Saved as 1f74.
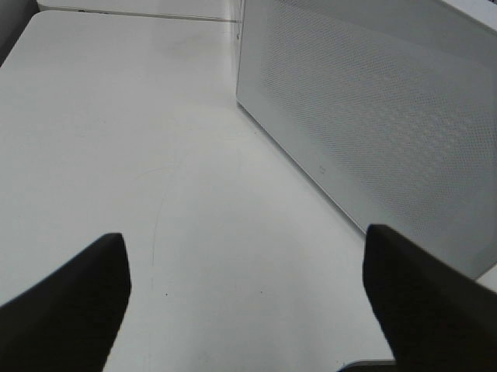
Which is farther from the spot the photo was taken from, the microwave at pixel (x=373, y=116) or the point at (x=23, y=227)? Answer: point at (x=23, y=227)
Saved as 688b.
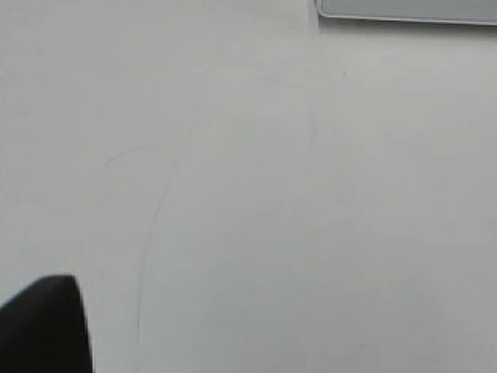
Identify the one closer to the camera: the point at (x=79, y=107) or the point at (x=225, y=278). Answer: point at (x=225, y=278)
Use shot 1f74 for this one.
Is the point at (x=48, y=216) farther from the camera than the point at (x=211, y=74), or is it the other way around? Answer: point at (x=211, y=74)
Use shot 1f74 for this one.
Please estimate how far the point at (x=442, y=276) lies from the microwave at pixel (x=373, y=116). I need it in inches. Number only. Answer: 10.3
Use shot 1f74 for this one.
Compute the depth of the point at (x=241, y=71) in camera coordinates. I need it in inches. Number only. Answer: 19.4
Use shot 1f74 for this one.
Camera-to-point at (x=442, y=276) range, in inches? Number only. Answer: 3.4
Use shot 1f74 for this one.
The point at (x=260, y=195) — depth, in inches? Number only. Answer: 17.4
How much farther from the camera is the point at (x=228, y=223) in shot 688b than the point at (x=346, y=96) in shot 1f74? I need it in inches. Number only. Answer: 3.1
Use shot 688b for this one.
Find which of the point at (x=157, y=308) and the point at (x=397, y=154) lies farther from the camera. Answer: point at (x=397, y=154)
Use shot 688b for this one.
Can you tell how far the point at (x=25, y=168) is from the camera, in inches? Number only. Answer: 17.8
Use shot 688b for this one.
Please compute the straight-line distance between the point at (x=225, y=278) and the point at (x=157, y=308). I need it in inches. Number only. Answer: 1.4
